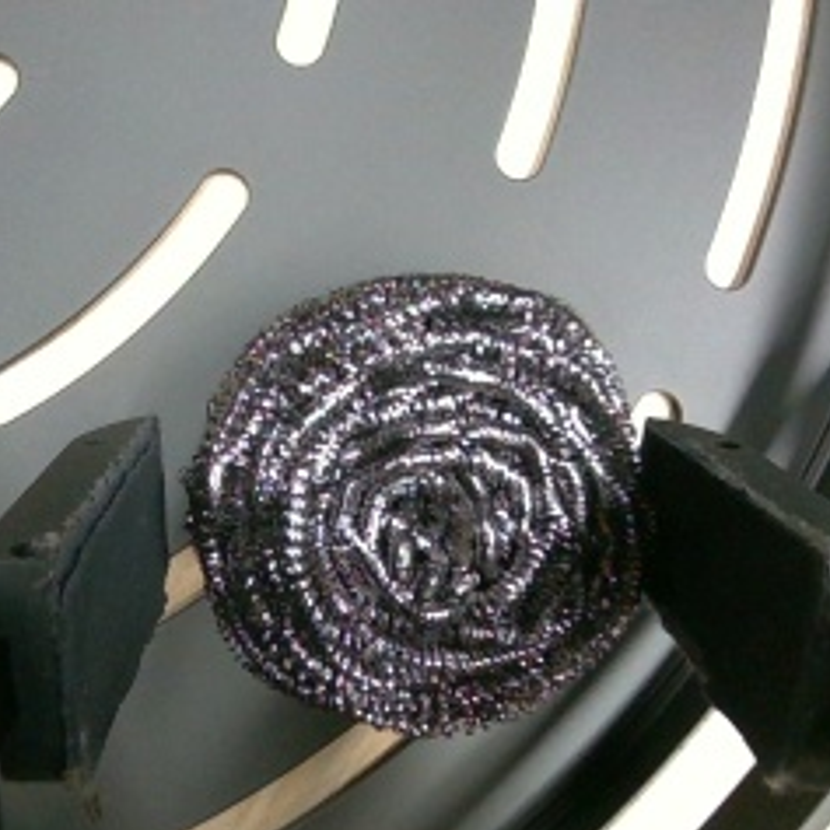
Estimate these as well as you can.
What does the coiled steel-wool scourer at pixel (418, 516) measure across (inches)?
Answer: About 1.9 in, judging by the image.
what depth is the coiled steel-wool scourer at pixel (418, 516) at
In inches, please.
Answer: I'd say 3.1 in.
